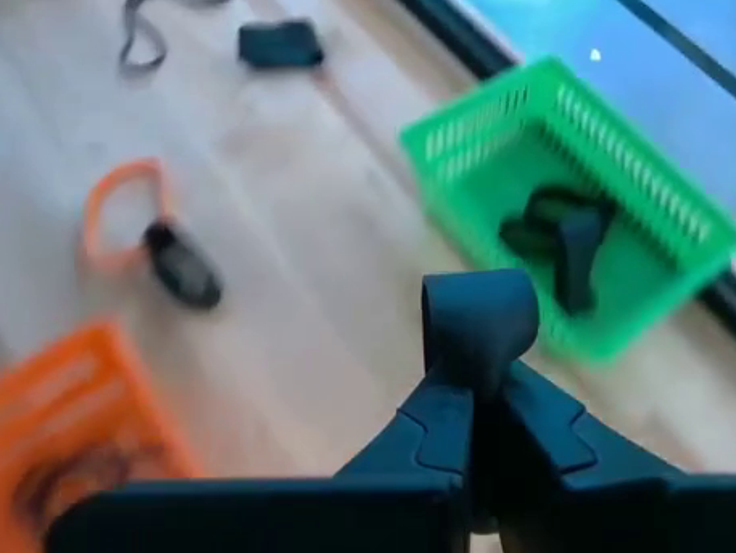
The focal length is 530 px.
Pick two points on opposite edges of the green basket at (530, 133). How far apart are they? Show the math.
Real size ≈ 15.2 cm
Opposite edges: (470, 93), (667, 313)
Apparent size = √((667 - 470)² + (313 - 93)²) = 295 px
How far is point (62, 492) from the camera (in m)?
0.235
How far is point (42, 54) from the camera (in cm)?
34.7
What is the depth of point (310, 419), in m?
0.261
